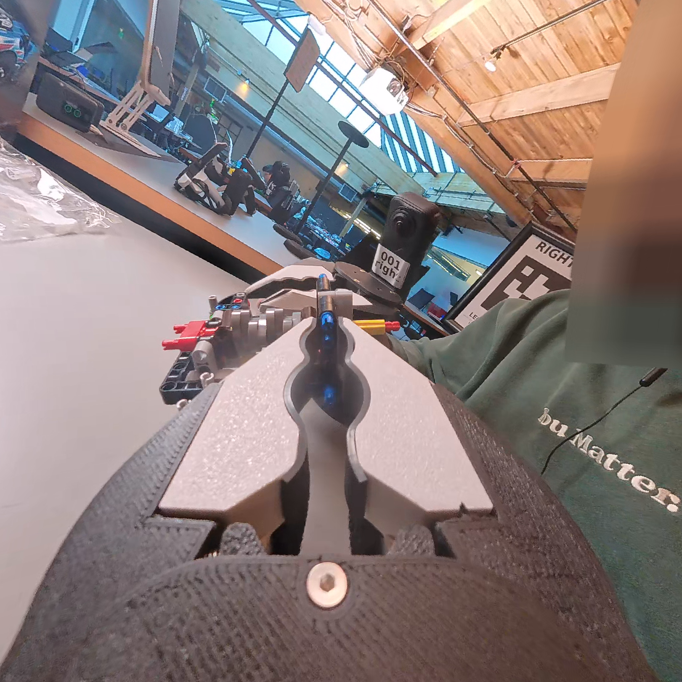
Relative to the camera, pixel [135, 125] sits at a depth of 2767 mm.
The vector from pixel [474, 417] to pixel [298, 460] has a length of 45 mm.
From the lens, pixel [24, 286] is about 274 mm away.
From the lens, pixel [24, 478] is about 155 mm away.
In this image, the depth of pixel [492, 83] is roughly 4442 mm.
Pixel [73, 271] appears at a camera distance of 337 mm.
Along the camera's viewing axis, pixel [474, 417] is 85 mm out.
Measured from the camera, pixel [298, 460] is 72 mm away.
